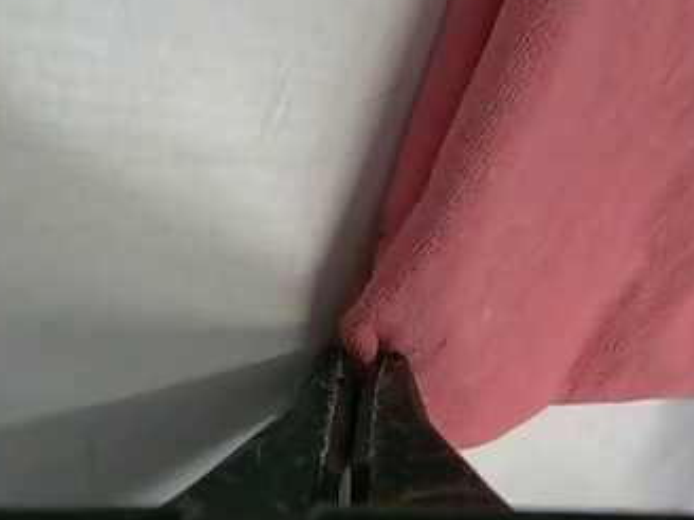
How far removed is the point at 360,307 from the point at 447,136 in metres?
0.03

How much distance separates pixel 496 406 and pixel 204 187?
0.09 m

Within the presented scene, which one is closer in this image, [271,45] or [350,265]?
[271,45]

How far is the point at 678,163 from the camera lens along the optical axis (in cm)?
17.6

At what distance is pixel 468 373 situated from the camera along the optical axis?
0.516 ft

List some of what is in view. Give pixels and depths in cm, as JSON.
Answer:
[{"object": "cloth", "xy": [688, 144], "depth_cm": 17.6}]

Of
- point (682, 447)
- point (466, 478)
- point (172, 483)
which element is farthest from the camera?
point (682, 447)

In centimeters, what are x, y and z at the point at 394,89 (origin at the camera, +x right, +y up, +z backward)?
(0.7, 2.6, -12.8)

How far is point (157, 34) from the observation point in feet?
0.32

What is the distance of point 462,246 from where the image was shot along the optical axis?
0.14m

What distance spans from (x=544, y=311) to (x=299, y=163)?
2.68 inches

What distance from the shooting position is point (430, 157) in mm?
132

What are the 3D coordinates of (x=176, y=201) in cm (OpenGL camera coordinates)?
(-2.2, 0.8, -11.1)

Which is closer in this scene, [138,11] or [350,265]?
[138,11]

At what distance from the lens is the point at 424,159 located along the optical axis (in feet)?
0.43

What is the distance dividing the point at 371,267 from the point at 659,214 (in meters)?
0.07

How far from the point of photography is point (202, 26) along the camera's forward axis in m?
0.10

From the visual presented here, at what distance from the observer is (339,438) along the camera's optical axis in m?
0.11
